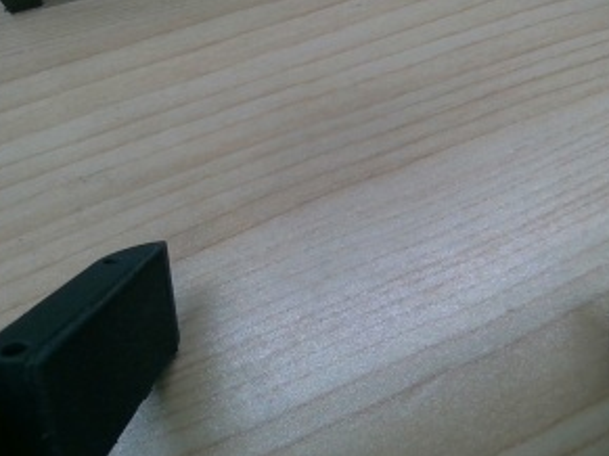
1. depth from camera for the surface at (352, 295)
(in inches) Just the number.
3.9
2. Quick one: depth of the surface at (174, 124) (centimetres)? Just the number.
12.4
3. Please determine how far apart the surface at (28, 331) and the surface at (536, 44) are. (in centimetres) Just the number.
14.1
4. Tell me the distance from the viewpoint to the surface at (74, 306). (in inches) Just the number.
2.5
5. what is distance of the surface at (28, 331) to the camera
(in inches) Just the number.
2.3
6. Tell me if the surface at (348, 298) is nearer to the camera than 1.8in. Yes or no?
no
